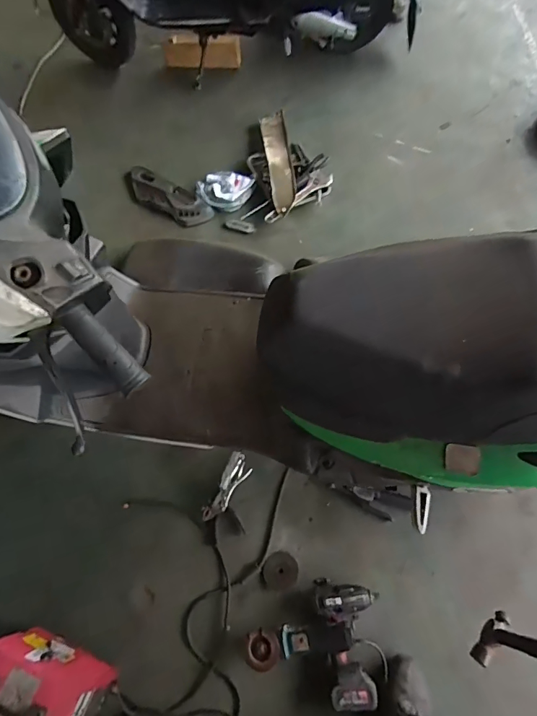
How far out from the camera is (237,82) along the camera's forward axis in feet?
6.81

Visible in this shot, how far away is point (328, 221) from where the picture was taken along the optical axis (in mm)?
1698

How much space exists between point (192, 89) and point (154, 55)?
30.8cm

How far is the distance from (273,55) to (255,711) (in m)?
2.48

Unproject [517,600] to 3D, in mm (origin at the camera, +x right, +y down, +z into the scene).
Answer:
(633, 615, 1059)

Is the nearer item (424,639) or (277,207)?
(424,639)

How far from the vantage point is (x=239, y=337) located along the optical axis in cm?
107.9

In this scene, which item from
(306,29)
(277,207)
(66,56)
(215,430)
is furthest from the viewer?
(66,56)

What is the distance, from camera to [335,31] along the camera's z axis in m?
1.93

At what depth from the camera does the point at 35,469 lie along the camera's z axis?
1.26m

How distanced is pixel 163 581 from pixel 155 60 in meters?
2.39

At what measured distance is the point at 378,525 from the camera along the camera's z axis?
119.9cm

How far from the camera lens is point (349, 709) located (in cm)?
99.8

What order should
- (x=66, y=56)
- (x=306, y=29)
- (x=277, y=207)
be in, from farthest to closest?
(x=66, y=56) > (x=306, y=29) > (x=277, y=207)

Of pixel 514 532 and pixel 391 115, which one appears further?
pixel 391 115

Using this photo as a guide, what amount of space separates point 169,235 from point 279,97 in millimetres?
946

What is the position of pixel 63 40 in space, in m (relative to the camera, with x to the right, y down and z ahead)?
(-1.051, -1.633, 2.142)

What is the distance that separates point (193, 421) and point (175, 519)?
0.40 meters

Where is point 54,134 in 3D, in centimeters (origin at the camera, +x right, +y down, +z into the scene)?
(-33.9, -35.4, 66.0)

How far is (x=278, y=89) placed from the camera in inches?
79.32

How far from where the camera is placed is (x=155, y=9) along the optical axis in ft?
6.04

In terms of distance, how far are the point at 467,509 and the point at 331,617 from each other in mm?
470

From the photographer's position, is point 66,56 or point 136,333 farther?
point 66,56
